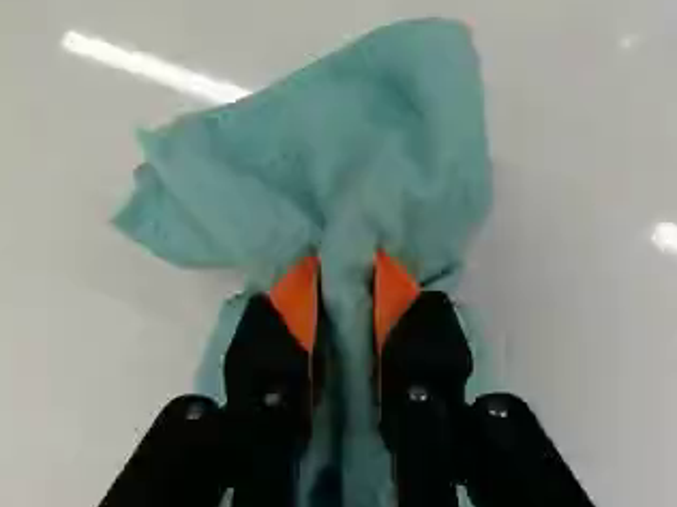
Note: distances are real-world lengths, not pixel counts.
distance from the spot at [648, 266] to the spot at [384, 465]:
7in
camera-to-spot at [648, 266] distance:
10in
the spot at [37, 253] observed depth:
11in
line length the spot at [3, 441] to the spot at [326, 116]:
9in
